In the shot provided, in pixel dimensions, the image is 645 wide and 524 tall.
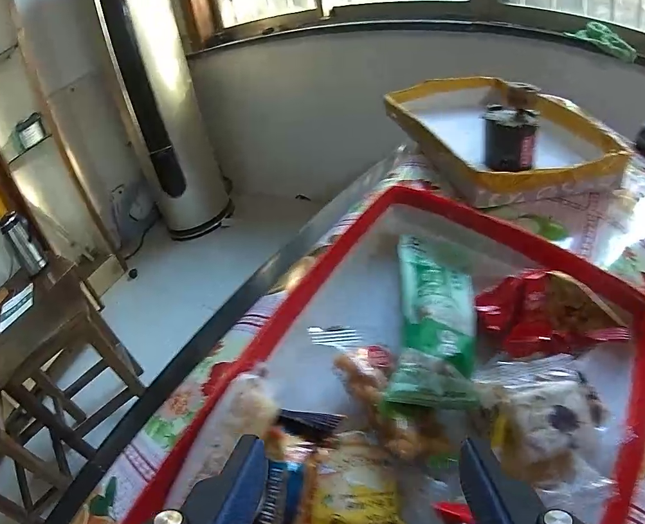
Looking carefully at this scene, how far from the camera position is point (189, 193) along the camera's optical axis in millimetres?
1830

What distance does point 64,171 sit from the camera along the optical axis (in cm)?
154.9

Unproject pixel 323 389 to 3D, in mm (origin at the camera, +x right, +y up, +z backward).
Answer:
(0, -66, -199)

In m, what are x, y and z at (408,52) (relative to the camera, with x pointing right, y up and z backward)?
(0.275, 0.751, -1.235)

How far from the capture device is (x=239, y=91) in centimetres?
172.5

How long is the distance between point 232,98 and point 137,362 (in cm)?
125.1

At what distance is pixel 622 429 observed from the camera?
0.156 metres

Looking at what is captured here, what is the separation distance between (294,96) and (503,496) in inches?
67.88

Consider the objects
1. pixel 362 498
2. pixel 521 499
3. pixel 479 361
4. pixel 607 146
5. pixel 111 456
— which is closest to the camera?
pixel 521 499

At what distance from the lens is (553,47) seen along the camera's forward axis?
0.941m

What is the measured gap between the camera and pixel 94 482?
21.9 cm

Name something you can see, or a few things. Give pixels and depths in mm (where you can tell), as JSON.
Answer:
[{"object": "red packet", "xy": [541, 316], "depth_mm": 176}, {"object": "clear cake pack", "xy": [554, 419]}, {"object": "long pale roll", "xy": [242, 419], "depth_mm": 160}, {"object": "dark can", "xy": [509, 143], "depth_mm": 346}, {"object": "green packet", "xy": [435, 303], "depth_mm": 200}, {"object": "yellow-edged box", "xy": [554, 178], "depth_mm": 296}]

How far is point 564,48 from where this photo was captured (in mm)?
918

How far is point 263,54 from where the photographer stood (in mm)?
1546

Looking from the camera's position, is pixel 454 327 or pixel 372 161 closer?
pixel 454 327

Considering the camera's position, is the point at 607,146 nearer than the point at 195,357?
No

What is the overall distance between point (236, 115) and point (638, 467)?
6.459 feet

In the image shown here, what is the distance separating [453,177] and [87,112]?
1.937 meters
